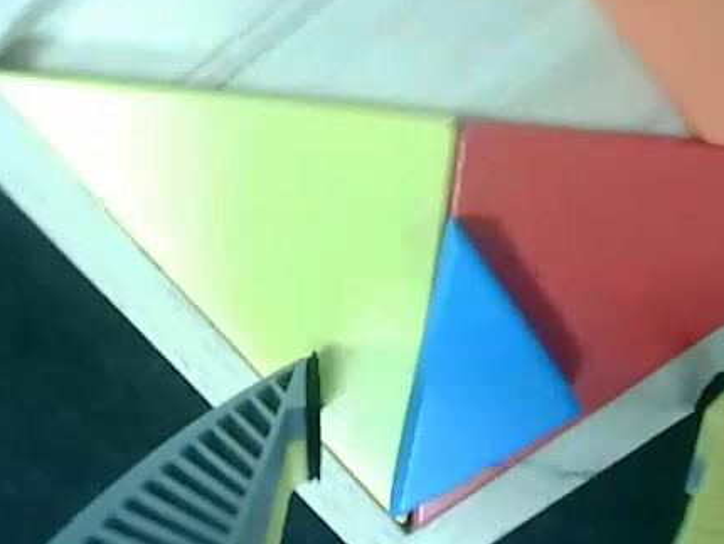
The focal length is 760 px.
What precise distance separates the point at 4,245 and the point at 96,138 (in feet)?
0.090

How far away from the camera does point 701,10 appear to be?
110mm

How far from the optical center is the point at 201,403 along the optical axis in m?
0.139

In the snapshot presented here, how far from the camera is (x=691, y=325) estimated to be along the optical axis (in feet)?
0.412

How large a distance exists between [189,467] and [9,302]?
6.0 cm

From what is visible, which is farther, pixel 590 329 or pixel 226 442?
pixel 590 329

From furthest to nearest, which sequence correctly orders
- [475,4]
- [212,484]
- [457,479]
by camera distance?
[457,479] → [475,4] → [212,484]

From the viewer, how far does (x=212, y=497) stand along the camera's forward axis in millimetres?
92

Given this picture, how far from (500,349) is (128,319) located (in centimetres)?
6.5

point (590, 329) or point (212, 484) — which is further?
point (590, 329)

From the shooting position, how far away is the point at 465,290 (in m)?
0.123

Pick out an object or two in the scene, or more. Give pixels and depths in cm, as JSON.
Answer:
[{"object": "yellow triangle", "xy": [258, 196], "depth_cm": 12.3}, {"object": "red triangle", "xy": [694, 234], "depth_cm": 12.0}, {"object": "orange parallelogram", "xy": [694, 10], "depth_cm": 11.0}, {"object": "square wooden tray", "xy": [90, 223], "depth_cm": 12.7}, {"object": "small blue triangle", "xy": [484, 362], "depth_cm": 12.7}]

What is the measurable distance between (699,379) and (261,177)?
0.263 feet

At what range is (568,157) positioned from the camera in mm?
117

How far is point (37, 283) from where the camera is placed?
0.134 metres

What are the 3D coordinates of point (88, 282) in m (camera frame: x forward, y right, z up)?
(0.133, -0.047, -0.002)

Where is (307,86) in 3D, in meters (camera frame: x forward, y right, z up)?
(0.120, -0.009, 0.029)

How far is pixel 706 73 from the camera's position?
0.113 m
